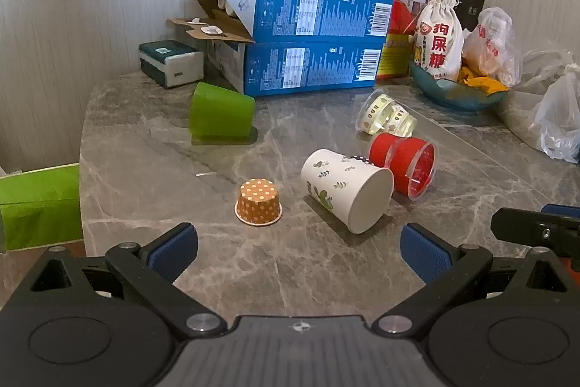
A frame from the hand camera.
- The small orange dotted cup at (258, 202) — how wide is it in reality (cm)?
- about 4.3 centimeters
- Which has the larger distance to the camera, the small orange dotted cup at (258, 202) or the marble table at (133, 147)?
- the marble table
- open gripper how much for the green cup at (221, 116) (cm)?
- about 8.5 centimeters
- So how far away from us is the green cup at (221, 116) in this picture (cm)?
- about 42.0 centimeters
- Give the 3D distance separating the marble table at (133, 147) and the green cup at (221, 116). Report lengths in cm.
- about 13.2 centimeters
